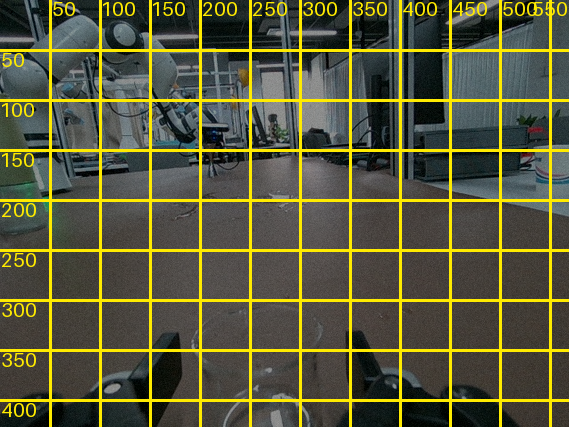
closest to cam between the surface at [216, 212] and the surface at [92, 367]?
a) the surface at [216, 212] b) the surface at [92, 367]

b

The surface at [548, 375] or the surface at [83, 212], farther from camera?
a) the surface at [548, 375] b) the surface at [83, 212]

b

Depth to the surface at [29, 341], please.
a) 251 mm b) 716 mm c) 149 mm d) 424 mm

a

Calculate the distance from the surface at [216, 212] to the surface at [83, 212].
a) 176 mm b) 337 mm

b

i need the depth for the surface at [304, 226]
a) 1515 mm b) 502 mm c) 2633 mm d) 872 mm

b

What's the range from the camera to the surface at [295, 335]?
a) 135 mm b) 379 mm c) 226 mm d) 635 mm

c

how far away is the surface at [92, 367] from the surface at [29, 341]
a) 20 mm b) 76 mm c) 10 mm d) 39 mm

b

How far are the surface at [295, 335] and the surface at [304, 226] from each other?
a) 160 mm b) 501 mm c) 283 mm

c

